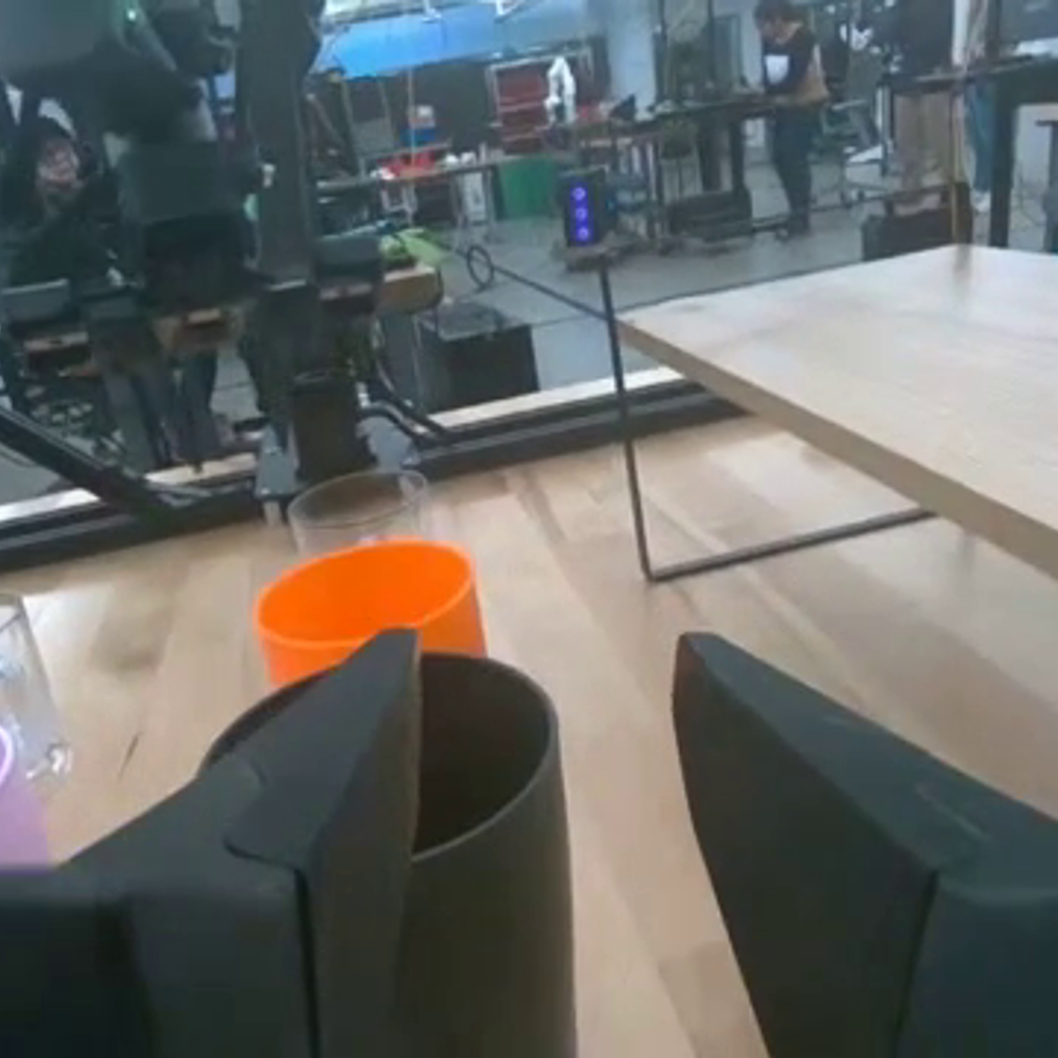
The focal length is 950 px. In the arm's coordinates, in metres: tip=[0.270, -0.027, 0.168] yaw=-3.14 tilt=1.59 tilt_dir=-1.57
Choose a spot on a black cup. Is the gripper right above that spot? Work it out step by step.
Black cup: pixel (486, 938)
Where the gripper would land: below the picture
Gap right in the picture ≈ -0.021 m
Gap up in the picture ≈ 0.044 m
Picture right, in the arm's axes = (cos(yaw), sin(yaw)) = (cos(-3.14), sin(-3.14)) = (-1.000, -0.002)
Picture up, in the arm's axes = (-sin(yaw), cos(yaw)) = (0.002, -1.000)
Move = gap right × picture right + gap up × picture up = -0.021 × (-1.000, -0.002) + 0.044 × (0.002, -1.000) = (0.021, -0.044) m
Target = tip + move = (0.270, -0.027) + (0.021, -0.044) = (0.291, -0.071) m
Distance to move = √(0.021² + (-0.044)²) = 0.049 m
Lined up (within 0.02 m)? 0.049 ≥ 0.02, so no
